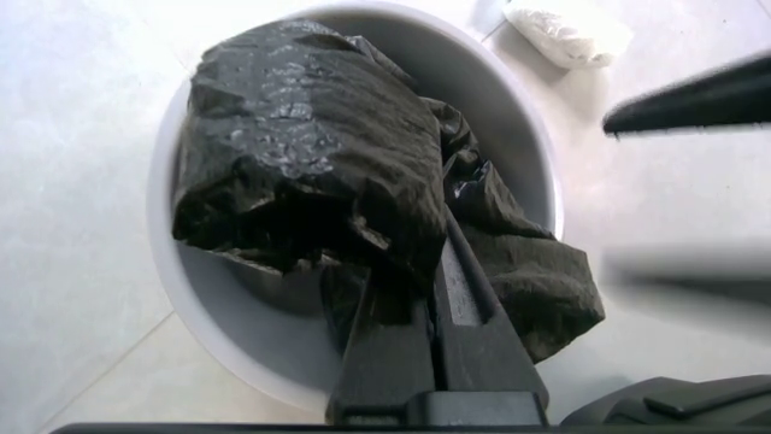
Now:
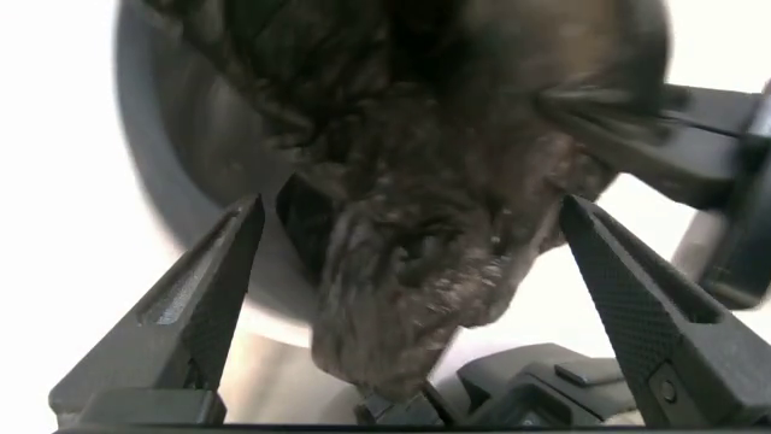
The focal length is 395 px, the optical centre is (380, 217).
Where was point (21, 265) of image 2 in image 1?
[143, 397]
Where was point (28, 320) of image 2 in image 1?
out of view
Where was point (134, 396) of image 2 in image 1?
on the gripper
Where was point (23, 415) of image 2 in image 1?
out of view
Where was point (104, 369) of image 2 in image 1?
on the gripper
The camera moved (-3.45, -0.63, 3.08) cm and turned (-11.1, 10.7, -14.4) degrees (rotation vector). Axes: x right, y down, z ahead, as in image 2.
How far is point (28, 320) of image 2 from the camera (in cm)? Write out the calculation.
Match in image 1: out of view, so can't triangulate
Estimated depth ≈ 33.3 cm
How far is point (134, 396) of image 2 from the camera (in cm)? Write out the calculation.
Match in image 1: it moves with the camera, so can't triangulate
Estimated depth ≈ 7.9 cm
